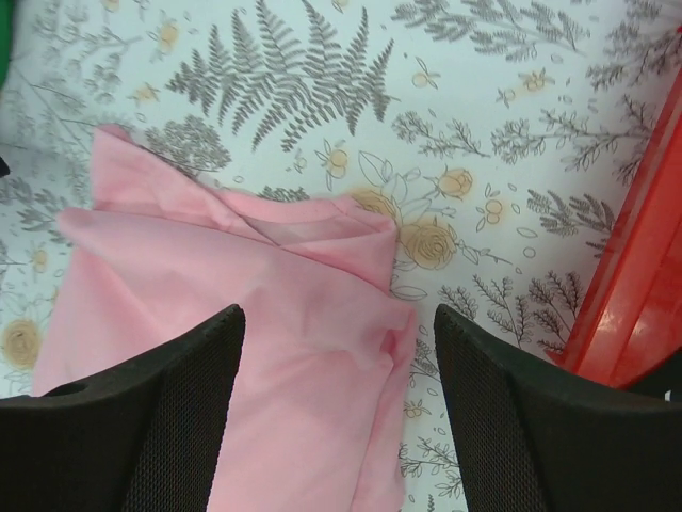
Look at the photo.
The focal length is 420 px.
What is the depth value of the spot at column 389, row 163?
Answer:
0.25 m
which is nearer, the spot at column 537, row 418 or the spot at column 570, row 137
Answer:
the spot at column 537, row 418
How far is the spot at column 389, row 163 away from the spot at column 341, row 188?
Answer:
0.03 m
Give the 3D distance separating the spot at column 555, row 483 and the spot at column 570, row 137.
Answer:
0.21 m
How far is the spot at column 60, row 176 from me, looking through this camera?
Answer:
0.31 m
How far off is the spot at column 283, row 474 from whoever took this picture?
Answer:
0.26 m
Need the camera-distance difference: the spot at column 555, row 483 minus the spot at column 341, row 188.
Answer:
-0.20 m
